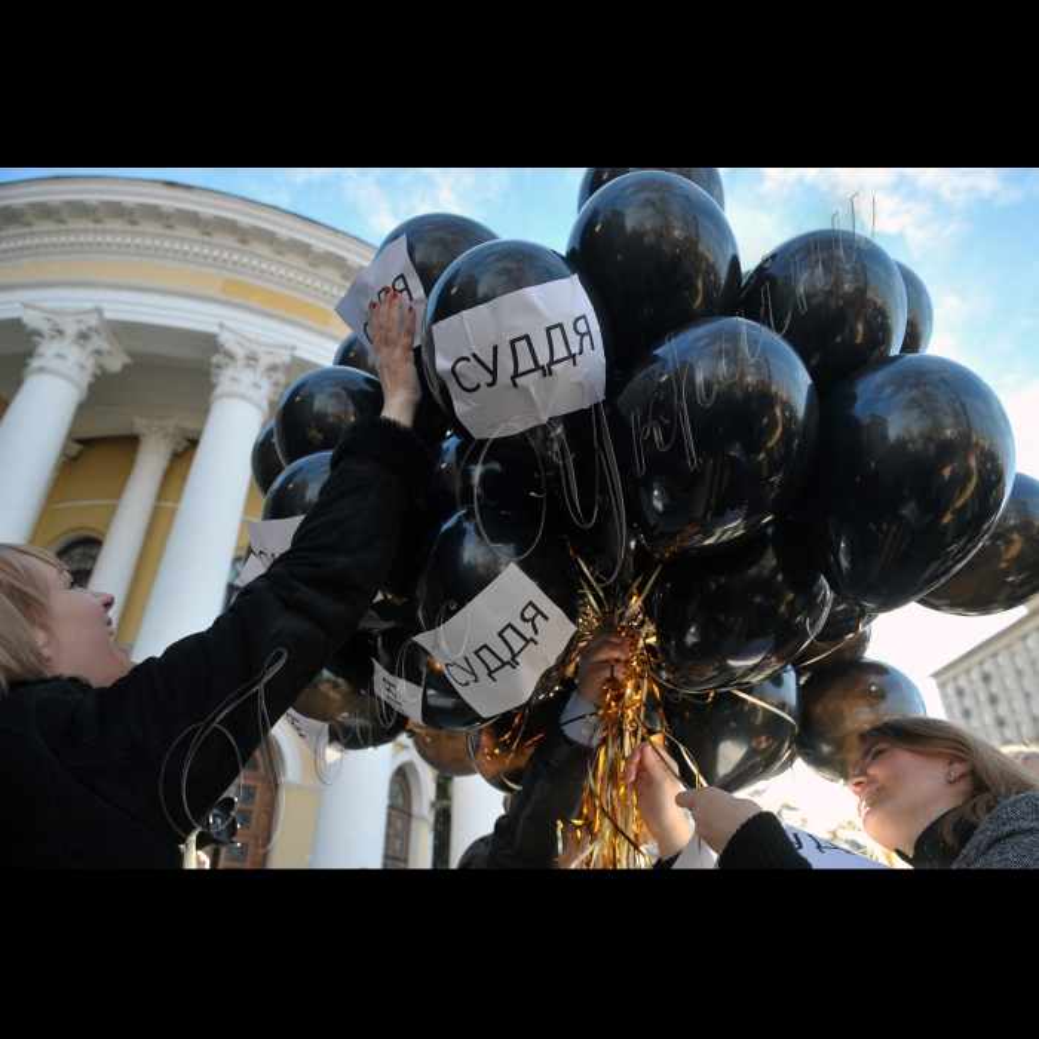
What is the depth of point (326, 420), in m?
2.020
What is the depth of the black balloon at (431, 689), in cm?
173.7
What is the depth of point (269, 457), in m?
2.645
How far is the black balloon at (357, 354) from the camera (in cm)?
240.0
